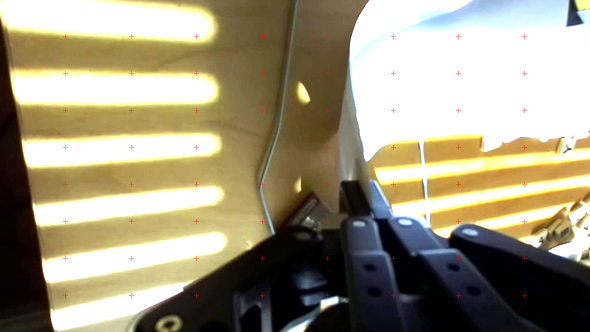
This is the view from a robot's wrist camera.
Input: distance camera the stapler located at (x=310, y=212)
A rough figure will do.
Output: approximately 25 centimeters
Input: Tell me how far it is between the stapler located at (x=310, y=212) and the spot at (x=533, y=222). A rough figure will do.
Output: approximately 26 centimeters
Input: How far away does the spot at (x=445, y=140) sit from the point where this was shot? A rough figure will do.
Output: approximately 30 centimeters
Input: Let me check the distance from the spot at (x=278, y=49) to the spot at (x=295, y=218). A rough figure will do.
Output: approximately 10 centimeters
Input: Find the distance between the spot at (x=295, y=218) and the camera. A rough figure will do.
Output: approximately 25 centimeters
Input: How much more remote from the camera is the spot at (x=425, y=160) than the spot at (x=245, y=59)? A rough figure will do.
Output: approximately 9 centimeters
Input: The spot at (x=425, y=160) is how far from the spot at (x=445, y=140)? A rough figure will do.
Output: approximately 2 centimeters
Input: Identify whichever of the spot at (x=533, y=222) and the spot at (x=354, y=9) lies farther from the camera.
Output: the spot at (x=533, y=222)
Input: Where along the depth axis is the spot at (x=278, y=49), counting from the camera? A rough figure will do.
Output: approximately 21 centimeters
